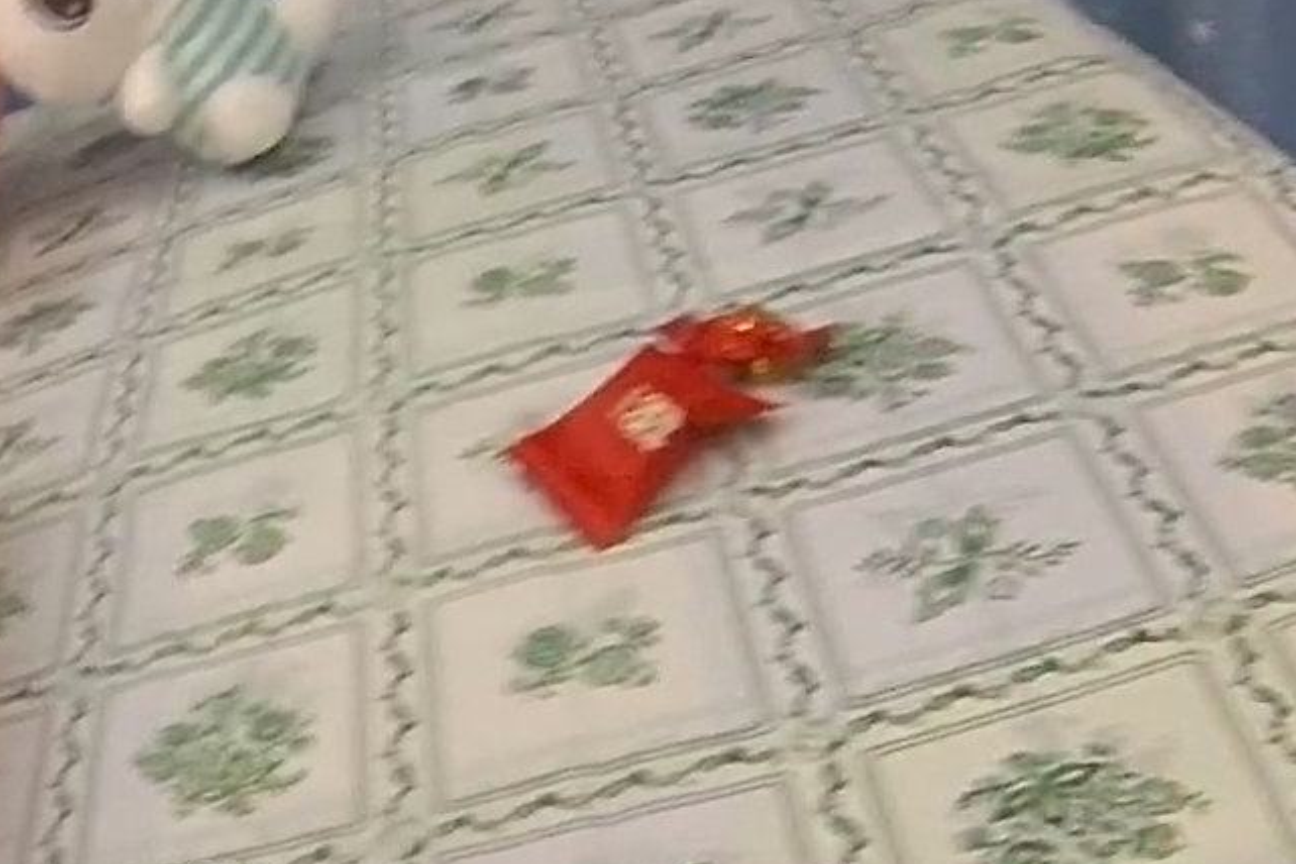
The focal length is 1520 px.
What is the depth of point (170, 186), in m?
0.676
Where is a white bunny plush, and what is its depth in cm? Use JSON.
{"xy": [95, 1], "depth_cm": 60.2}
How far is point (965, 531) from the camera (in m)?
0.379
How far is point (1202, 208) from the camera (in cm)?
44.6
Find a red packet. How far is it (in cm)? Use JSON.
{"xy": [610, 455], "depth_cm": 41.9}
